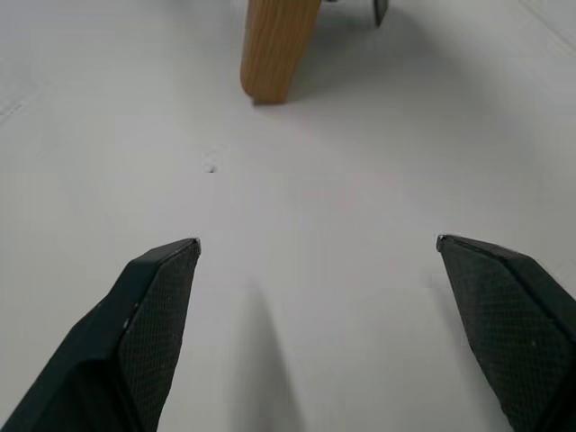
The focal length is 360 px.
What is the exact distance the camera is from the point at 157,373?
70 mm

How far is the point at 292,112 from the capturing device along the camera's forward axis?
186mm

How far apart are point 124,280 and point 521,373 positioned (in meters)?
0.079

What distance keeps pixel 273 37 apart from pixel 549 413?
0.516ft

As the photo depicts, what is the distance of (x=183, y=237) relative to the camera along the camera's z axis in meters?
0.144

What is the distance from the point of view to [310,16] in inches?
5.94

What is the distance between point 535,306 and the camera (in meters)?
0.063

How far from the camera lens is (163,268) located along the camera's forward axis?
75 millimetres

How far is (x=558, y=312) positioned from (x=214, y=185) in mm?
133

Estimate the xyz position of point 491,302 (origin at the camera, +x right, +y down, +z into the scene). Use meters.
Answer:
(0.045, 0.019, 0.076)

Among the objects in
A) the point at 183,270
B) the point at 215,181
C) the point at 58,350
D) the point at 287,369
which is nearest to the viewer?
the point at 58,350

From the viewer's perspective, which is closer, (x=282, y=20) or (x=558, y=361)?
(x=558, y=361)

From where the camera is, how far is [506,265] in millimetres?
73

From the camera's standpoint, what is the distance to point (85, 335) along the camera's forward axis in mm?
59

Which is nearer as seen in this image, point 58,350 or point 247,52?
point 58,350

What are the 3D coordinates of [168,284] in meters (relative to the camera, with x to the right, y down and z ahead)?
(-0.025, 0.015, 0.077)

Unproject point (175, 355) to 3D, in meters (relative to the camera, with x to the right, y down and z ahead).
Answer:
(-0.025, 0.032, 0.081)

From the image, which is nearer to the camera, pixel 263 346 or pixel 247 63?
pixel 263 346

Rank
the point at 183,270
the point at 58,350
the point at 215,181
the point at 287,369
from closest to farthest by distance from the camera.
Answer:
the point at 58,350, the point at 183,270, the point at 287,369, the point at 215,181

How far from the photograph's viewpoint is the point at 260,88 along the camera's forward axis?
7.11 inches

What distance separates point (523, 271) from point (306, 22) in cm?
13.1
